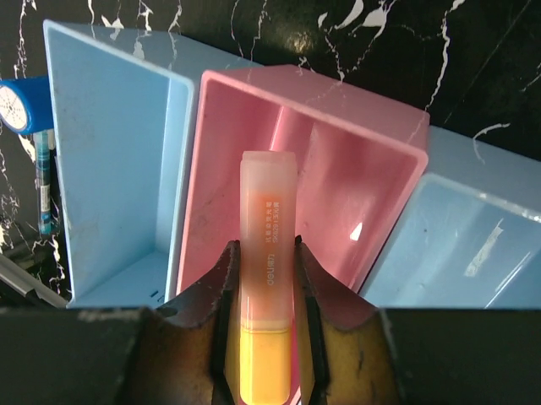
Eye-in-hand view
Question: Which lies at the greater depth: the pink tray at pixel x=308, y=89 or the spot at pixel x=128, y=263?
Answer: The spot at pixel x=128, y=263

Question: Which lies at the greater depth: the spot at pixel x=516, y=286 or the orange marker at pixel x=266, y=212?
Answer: The spot at pixel x=516, y=286

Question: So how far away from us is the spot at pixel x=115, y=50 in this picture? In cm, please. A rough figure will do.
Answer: 11 cm

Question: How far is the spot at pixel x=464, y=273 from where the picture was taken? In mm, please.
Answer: 168 mm

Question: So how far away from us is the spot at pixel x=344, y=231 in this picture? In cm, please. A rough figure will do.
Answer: 18 cm

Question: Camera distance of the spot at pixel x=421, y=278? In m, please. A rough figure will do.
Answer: 0.18 m

